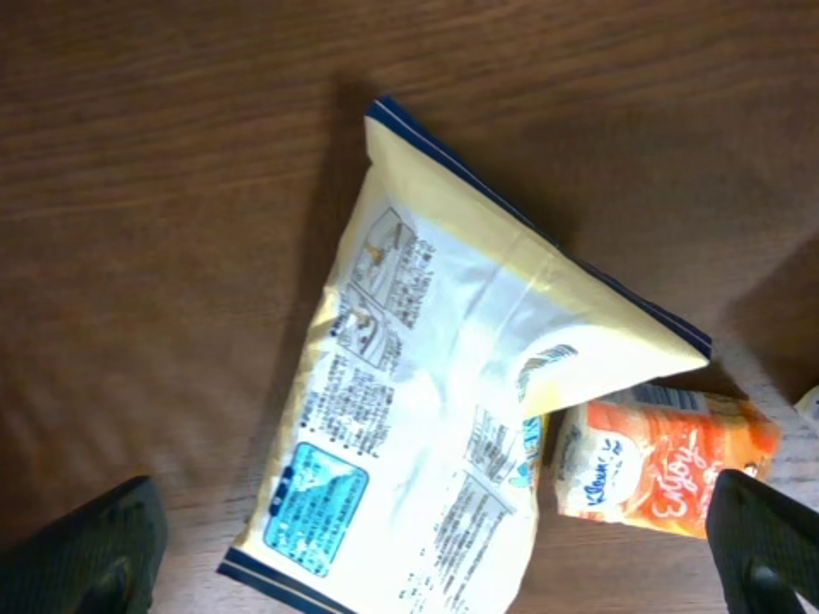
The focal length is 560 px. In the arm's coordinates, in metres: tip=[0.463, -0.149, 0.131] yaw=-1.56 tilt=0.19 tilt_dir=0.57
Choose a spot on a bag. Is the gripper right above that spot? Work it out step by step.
Bag: pixel (475, 331)
Where the gripper would land: (463, 345)
Error right in the picture ≈ 0.004 m
Error up in the picture ≈ 0.005 m
Picture right, in the arm's axes = (cos(yaw), sin(yaw)) = (cos(-1.56), sin(-1.56)) = (0.011, -1.000)
Picture up, in the arm's axes = (-sin(yaw), cos(yaw)) = (1.000, 0.011)
Move = error right × picture right + error up × picture up = 0.004 × (0.011, -1.000) + 0.005 × (1.000, 0.011) = (0.005, -0.004) m
New position = tip + move = (0.463, -0.149) + (0.005, -0.004) = (0.468, -0.153) m
Length of the move = √(0.005² + (-0.004)²) = 0.006 m
Lined up (within 0.02 m)? 0.006 < 0.02, so yes
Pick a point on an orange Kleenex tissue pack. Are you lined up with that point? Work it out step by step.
Orange Kleenex tissue pack: pixel (652, 440)
Where the gripper would land: (463, 345)
Error right in the picture ≈ 0.070 m
Error up in the picture ≈ -0.046 m
Picture right, in the arm's axes = (cos(yaw), sin(yaw)) = (cos(-1.56), sin(-1.56)) = (0.011, -1.000)
Picture up, in the arm's axes = (-sin(yaw), cos(yaw)) = (1.000, 0.011)
Move = error right × picture right + error up × picture up = 0.070 × (0.011, -1.000) + (-0.046) × (1.000, 0.011) = (-0.045, -0.071) m
New position = tip + move = (0.463, -0.149) + (-0.045, -0.071) = (0.418, -0.220) m
Length of the move = √((-0.045)² + (-0.071)²) = 0.084 m
Lined up (within 0.02 m)? 0.084 ≥ 0.02, so no
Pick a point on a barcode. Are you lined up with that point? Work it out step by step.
Barcode: pixel (674, 399)
Where the gripper would land: (463, 345)
Error right in the picture ≈ 0.080 m
Error up in the picture ≈ -0.034 m
Picture right, in the arm's axes = (cos(yaw), sin(yaw)) = (cos(-1.56), sin(-1.56)) = (0.011, -1.000)
Picture up, in the arm's axes = (-sin(yaw), cos(yaw)) = (1.000, 0.011)
Move = error right × picture right + error up × picture up = 0.080 × (0.011, -1.000) + (-0.034) × (1.000, 0.011) = (-0.033, -0.080) m
New position = tip + move = (0.463, -0.149) + (-0.033, -0.080) = (0.430, -0.229) m
Length of the move = √((-0.033)² + (-0.080)²) = 0.087 m
Lined up (within 0.02 m)? 0.087 ≥ 0.02, so no
